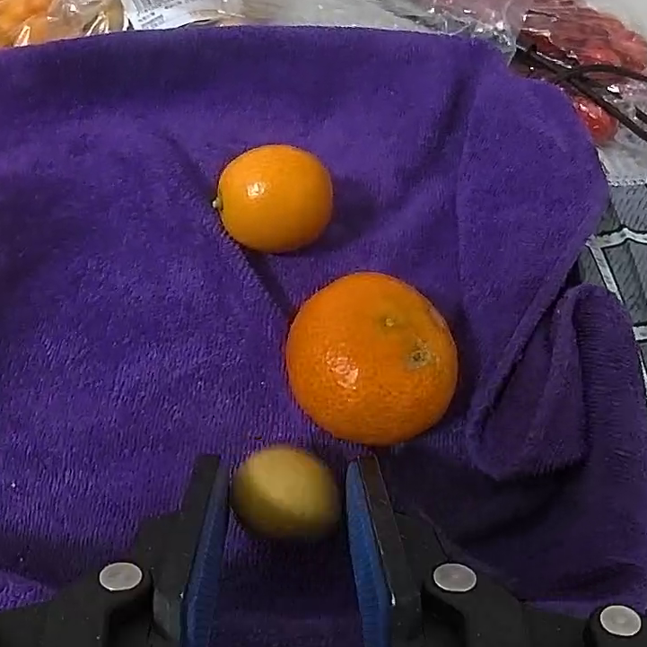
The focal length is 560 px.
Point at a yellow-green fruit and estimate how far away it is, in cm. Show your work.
Position in the image: (284, 489)
Edges: (285, 539), (288, 446)
Size in the image = sqrt((288 - 285)**2 + (539 - 446)**2) = 93 px
True size ~ 2.1 cm
Distance = focal length * true size / size in the image = 560 * 2.1 / 93 = 12.6 cm
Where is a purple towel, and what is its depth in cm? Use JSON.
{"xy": [69, 331], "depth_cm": 16.0}
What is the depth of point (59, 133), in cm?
20.6
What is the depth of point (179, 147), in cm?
19.7
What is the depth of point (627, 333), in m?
0.120
